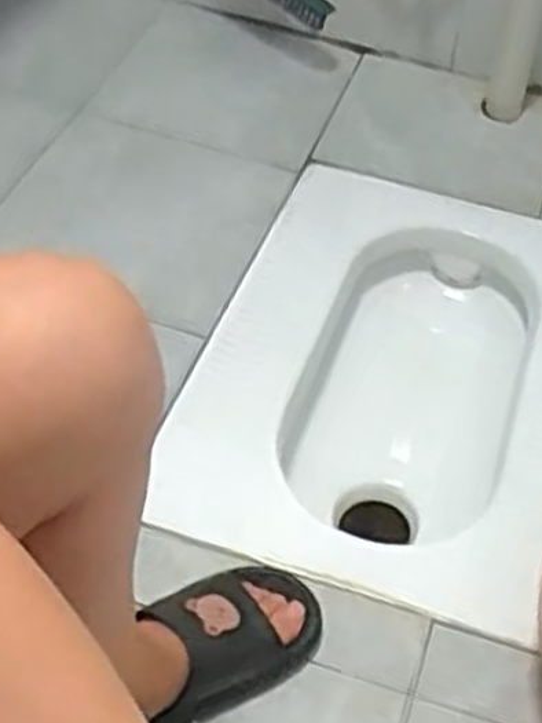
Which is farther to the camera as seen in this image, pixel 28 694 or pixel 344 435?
pixel 344 435

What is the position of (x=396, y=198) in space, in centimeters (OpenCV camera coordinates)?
(16.4, -21.1, 127.6)

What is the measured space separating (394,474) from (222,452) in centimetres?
35.5

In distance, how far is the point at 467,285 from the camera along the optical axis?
1237mm

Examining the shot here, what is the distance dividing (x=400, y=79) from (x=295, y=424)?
0.504 m

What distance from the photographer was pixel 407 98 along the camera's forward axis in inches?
52.35

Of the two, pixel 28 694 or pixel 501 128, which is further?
pixel 501 128

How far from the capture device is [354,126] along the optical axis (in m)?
1.311

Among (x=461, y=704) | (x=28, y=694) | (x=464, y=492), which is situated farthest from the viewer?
(x=464, y=492)

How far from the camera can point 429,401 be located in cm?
125.4

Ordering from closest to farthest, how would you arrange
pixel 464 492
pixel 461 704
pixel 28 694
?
pixel 28 694 < pixel 461 704 < pixel 464 492

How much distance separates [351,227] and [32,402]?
0.924 metres

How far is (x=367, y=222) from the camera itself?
1.292m

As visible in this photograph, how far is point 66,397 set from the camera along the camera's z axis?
16.66 inches

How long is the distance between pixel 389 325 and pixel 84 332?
88.6 centimetres

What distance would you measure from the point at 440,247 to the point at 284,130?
25.6 cm

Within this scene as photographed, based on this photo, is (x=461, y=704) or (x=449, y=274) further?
(x=449, y=274)

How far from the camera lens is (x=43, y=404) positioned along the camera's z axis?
422 millimetres

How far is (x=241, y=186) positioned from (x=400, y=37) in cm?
36.3

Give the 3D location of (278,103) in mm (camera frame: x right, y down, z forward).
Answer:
(12, -347, 1336)

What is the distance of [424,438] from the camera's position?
125.0 centimetres

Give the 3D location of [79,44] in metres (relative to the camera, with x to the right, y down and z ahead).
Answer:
(-0.266, -0.444, 1.412)

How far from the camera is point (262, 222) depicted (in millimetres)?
1216
